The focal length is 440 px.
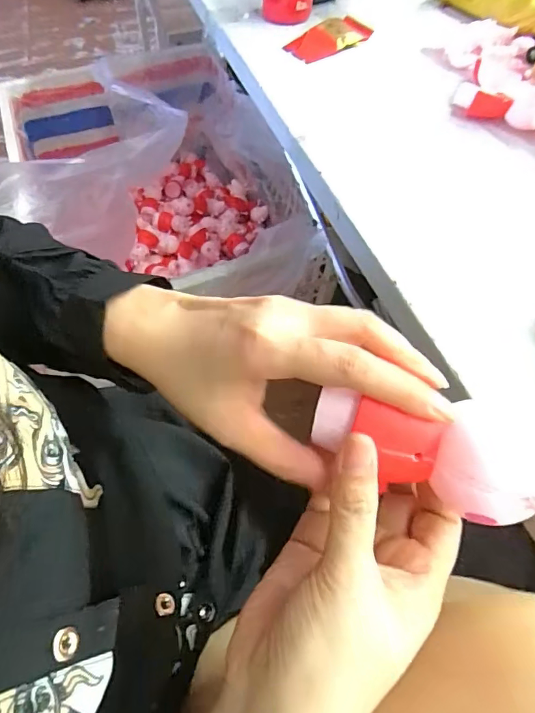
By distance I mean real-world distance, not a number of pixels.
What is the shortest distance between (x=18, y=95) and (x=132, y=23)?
1522 mm

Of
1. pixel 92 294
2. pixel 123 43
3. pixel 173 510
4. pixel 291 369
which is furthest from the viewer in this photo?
pixel 123 43

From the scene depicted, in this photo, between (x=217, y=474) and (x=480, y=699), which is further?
(x=217, y=474)

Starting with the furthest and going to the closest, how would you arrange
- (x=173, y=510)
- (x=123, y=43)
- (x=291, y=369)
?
(x=123, y=43) → (x=173, y=510) → (x=291, y=369)

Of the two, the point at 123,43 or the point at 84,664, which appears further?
the point at 123,43

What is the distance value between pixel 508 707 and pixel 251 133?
42.78 inches

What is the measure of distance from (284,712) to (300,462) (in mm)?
84

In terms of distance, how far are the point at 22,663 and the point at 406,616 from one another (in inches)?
6.13

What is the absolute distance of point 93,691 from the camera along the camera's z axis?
0.704 ft

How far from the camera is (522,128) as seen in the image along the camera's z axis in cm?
44.3

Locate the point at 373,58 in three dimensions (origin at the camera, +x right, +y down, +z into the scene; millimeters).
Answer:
(143, -405, 544)

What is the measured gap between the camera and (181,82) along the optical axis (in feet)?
3.848

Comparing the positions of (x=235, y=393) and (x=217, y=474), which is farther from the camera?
(x=217, y=474)

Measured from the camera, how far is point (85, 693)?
8.32 inches

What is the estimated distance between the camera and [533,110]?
16.57 inches

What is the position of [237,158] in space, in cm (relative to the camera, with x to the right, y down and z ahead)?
(-8.9, -56.9, 117.1)

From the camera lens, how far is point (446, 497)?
0.210 meters

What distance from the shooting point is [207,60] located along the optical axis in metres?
1.151

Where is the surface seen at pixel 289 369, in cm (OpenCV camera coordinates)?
(0.8, 0.4, 20.5)

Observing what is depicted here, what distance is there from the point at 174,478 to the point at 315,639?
8.66 inches

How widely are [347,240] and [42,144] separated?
1163 millimetres

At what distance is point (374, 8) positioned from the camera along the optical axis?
0.528m

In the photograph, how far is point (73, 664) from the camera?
215mm
